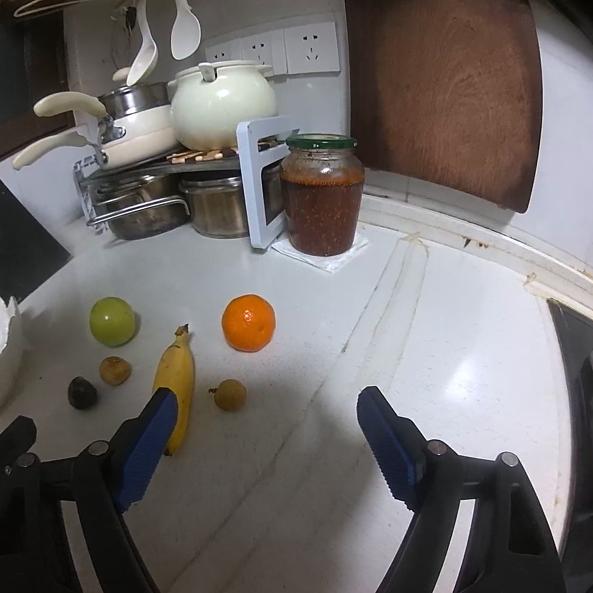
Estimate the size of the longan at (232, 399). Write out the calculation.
Actual size ≈ 2.4 cm
Endpoints: (222, 381), (238, 410)
Apparent size = √((238 - 222)² + (410 - 381)²) = 33 px
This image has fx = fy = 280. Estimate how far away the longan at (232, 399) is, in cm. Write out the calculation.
Distance = focal length × actual size / apparent size = 280 × 2.4 / 33 = 20.4 cm
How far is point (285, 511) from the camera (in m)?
0.14
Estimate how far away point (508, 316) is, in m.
0.24
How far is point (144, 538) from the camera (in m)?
0.12
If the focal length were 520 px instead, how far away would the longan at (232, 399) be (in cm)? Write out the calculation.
Distance = focal length × actual size / apparent size = 520 × 2.4 / 33 = 37.8 cm
